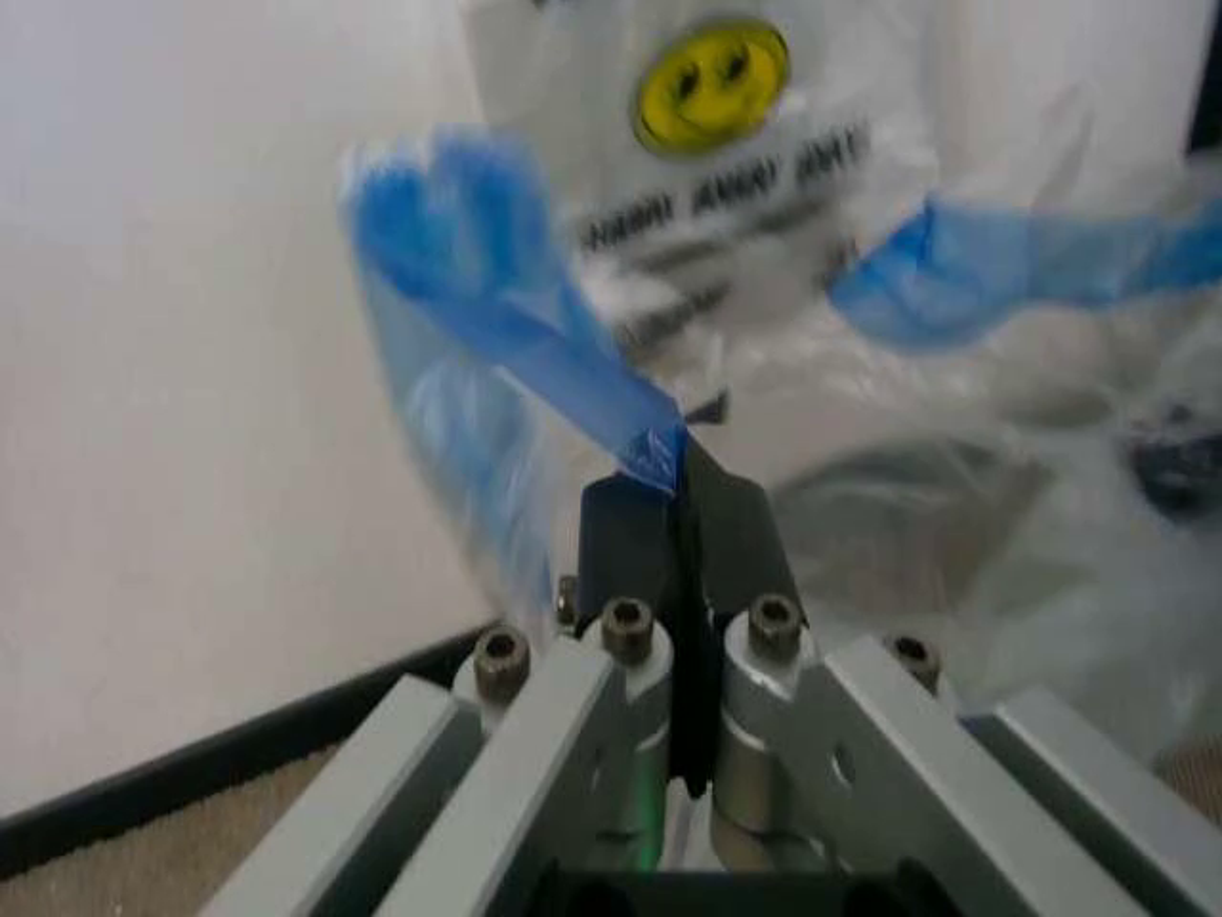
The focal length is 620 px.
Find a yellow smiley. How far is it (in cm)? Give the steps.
Position in the image: (715, 85)
Edges: (634, 125), (786, 49)
Span in pixels = sqrt((786 - 634)^2 + (125 - 49)^2) = 170 px
Real span: about 11.4 cm
Depth = focal length * real span / span in pixels = 620 * 11.4 / 170 = 41.6 cm
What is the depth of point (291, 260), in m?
0.444
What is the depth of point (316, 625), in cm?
55.7
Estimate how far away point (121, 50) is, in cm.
38.1
